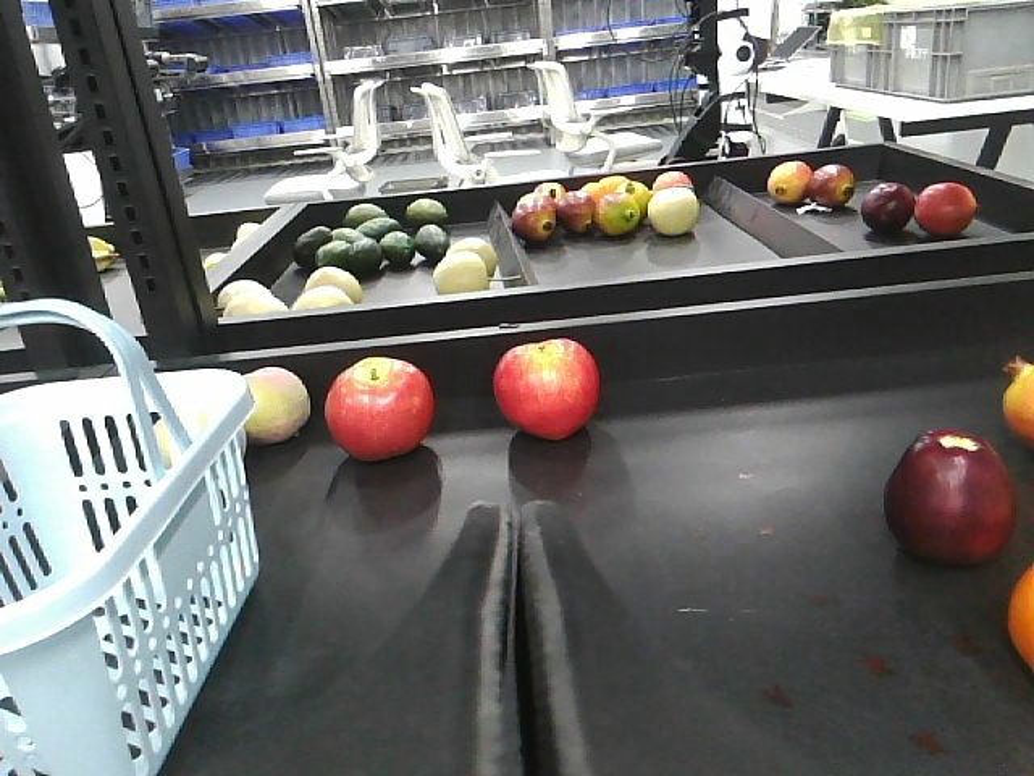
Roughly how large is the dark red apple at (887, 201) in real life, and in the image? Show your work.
Actual size: about 7.7 cm
Opposite edges: (887, 181), (887, 233)
Size in pixels = 233 - 181 = 52 px
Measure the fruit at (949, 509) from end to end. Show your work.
Actual size: about 8.3 cm
Opposite edges: (949, 430), (949, 563)
Size in pixels = 563 - 430 = 133 px
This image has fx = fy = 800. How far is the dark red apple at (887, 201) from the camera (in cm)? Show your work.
Depth = focal length * actual size / size in pixels = 800 * 7.7 / 52 = 118.5 cm
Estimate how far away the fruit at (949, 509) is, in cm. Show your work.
Depth = focal length * actual size / size in pixels = 800 * 8.3 / 133 = 49.9 cm
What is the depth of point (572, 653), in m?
0.08
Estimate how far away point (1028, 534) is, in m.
0.55
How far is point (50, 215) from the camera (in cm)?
84.3
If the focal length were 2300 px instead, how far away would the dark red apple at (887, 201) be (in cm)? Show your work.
Depth = focal length * actual size / size in pixels = 2300 * 7.7 / 52 = 340.6 cm
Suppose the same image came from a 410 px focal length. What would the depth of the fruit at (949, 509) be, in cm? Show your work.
Depth = focal length * actual size / size in pixels = 410 * 8.3 / 133 = 25.6 cm
